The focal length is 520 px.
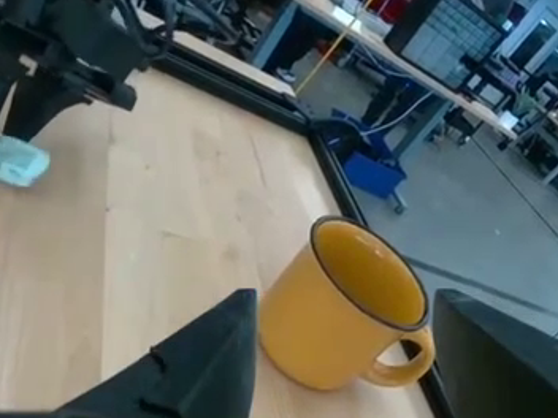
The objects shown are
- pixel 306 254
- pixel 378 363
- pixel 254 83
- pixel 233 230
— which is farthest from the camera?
pixel 254 83

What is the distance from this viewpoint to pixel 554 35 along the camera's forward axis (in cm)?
490.3

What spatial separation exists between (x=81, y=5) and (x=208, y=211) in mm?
209

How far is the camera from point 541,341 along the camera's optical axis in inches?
3.06

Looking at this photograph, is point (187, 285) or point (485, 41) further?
point (485, 41)

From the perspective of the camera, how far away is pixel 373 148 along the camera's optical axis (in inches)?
118.39

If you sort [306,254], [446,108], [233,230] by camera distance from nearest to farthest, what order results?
[306,254] < [233,230] < [446,108]

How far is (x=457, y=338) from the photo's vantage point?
9.2 cm

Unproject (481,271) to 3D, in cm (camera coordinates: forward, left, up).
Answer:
(311.6, -124.7, -38.7)

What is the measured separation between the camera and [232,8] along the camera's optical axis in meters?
2.13

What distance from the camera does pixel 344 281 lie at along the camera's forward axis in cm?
42.9

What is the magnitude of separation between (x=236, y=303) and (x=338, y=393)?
1.118 feet

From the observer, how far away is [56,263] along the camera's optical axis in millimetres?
347

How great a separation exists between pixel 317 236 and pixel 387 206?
2732 mm

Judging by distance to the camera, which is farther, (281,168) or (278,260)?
(281,168)

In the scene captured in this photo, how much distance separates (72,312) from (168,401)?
29.3 cm

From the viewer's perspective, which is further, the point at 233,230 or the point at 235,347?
the point at 233,230

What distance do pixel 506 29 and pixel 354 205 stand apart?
7.816 feet

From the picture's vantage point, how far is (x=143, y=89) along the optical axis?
59.6 centimetres

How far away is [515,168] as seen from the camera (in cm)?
522.1

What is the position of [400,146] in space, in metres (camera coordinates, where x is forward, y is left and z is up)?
(3.205, -0.761, 0.390)

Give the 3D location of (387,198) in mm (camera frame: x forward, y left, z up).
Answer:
(3114, -663, 61)
